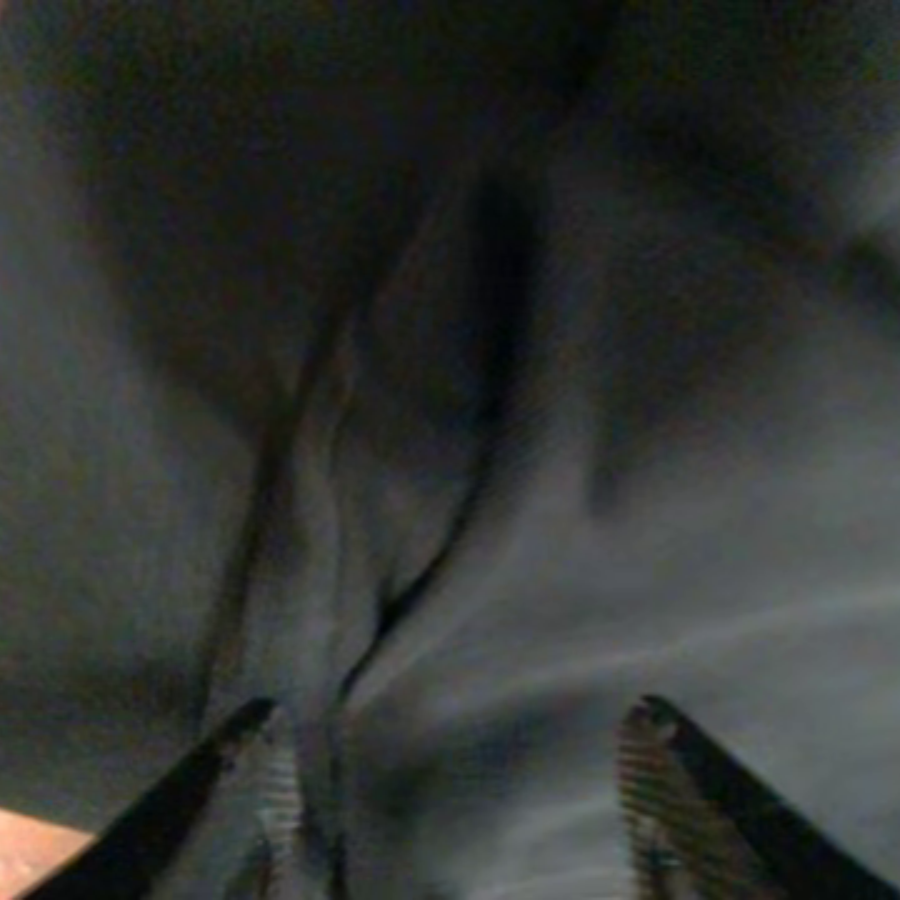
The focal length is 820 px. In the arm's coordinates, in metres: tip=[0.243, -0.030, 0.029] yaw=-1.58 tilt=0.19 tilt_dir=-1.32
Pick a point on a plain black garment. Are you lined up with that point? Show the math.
Plain black garment: at (543, 361)
Spot straight below the gripper: (402, 547)
Error right in the image ~ 0.023 m
Error up in the image ~ 0.032 m
Image right, in the arm's axes = (cos(yaw), sin(yaw)) = (cos(-1.58), sin(-1.58)) = (-0.009, -1.000)
Image up, in the arm's axes = (-sin(yaw), cos(yaw)) = (1.000, -0.009)
Move = error right * image right + error up * image up = 0.023 * (-0.009, -1.000) + 0.032 * (1.000, -0.009) = (0.032, -0.023) m
Goal = tip + move = (0.243, -0.030) + (0.032, -0.023) = (0.275, -0.053) m
Distance to move = sqrt(0.032**2 + (-0.023)**2) = 0.039 m
Lined up (within 0.02 m)? 0.039 >= 0.02, so no
